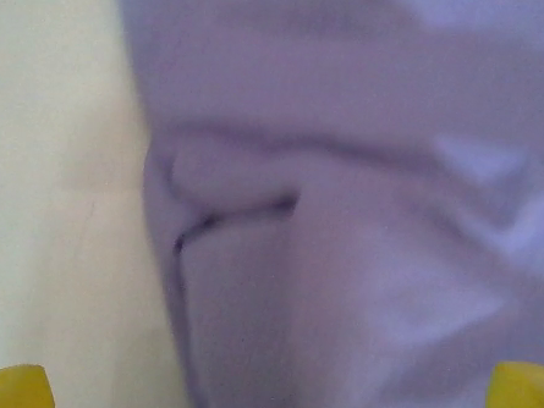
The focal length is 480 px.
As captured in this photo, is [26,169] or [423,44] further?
[423,44]

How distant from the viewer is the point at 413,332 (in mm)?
174

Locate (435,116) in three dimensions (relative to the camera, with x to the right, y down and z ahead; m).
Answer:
(0.069, -0.037, 0.204)

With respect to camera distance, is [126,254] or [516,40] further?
[516,40]

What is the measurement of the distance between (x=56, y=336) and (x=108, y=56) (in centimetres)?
11.2

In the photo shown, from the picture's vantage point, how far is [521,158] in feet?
0.656

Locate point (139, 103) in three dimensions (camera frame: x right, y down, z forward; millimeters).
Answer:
(-53, -41, 193)

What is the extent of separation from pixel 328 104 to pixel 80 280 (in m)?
0.120

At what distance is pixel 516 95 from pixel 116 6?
0.175 metres

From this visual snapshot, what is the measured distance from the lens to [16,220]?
17.8 cm

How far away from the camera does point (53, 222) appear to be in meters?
0.179

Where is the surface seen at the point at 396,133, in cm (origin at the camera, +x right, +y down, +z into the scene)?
(5.1, -2.9, 20.0)

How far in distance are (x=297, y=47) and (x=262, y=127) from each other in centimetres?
4.0

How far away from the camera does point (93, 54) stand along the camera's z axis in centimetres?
19.6

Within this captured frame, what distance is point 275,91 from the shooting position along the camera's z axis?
0.200 meters

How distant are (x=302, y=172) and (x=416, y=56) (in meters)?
0.074

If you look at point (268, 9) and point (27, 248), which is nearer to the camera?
point (27, 248)

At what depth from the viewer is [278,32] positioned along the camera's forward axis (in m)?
0.206

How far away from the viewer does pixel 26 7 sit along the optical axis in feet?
0.650

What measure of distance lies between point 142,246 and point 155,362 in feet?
0.140

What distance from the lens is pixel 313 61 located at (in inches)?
8.04
